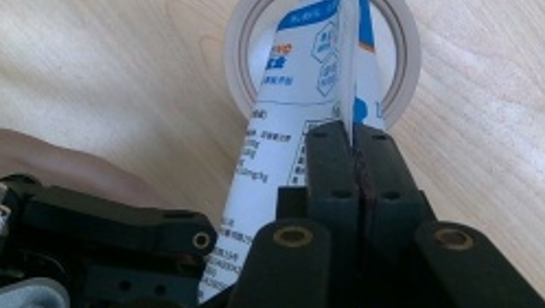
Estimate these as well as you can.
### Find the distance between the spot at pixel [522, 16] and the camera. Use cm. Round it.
27cm

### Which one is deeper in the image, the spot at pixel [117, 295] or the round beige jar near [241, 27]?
the round beige jar near [241, 27]

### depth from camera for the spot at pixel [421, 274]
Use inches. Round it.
3in

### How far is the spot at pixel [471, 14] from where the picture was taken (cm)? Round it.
27cm

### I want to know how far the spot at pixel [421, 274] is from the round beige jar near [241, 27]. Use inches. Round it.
6in

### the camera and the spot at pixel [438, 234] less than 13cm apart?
yes

